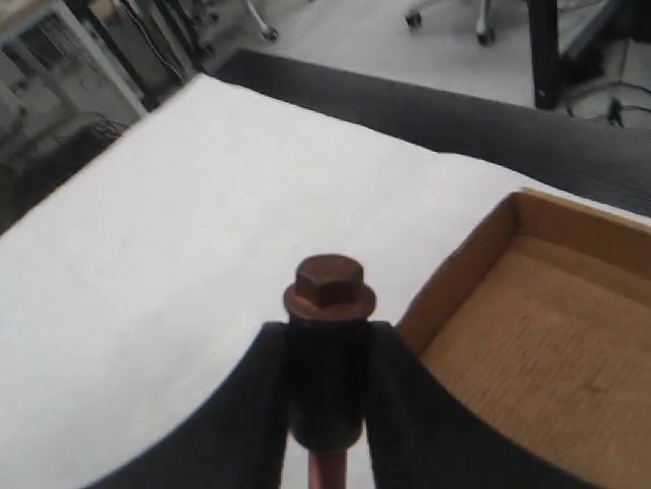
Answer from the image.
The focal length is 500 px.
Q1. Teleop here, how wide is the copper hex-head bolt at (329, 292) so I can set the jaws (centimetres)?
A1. 1.8 centimetres

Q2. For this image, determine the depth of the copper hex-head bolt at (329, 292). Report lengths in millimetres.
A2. 104 millimetres

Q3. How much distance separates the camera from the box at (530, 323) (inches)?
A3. 11.9 inches

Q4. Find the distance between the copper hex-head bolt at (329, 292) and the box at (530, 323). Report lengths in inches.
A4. 9.4 inches

